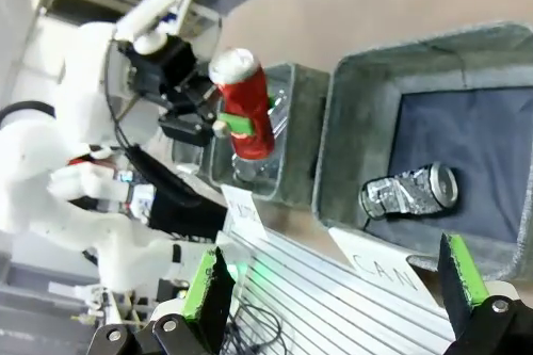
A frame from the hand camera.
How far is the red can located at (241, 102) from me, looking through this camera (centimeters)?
Maybe 39.3cm.
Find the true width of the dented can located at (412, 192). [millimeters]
49mm or so.
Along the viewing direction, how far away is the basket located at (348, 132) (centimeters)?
Depth: 51.3cm.
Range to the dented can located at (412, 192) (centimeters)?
Maybe 42.2cm.
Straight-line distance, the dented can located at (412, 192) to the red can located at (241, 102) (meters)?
Approximately 0.208m.
